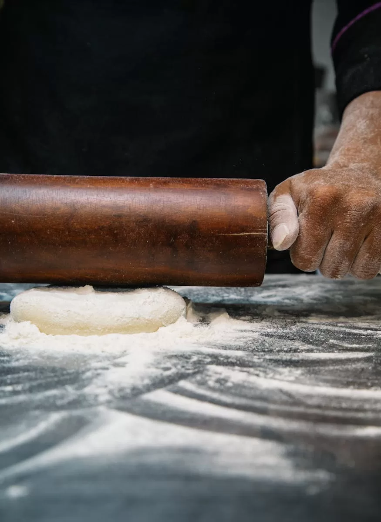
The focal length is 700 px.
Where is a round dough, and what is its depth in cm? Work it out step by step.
Location: (98, 310)
Endpoints: (10, 310), (184, 310)
Span in pixels = 184 - 10 = 174 px
Physical span ≈ 13.0 cm
Depth = focal length * physical span / span in pixels = 700 * 13.0 / 174 = 52.3 cm
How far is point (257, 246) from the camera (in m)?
0.538
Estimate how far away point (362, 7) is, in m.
0.690
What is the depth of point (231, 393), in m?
0.424
